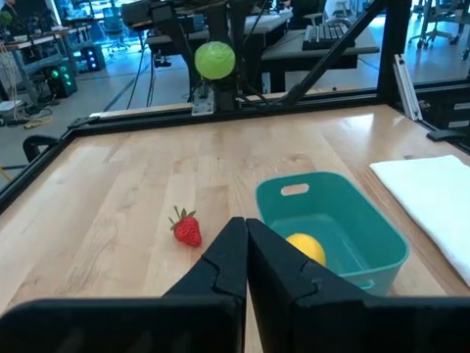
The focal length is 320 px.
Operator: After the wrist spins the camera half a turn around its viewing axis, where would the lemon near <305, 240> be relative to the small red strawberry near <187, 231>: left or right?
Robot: left
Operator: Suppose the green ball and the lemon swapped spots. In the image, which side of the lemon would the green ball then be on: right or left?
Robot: right
